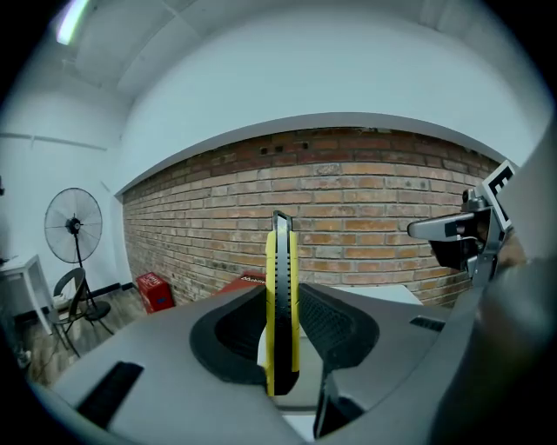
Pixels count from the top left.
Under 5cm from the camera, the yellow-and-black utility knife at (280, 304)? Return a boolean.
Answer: False
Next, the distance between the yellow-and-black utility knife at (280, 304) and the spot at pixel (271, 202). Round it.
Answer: 50cm
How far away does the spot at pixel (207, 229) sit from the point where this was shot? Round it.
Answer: 67cm
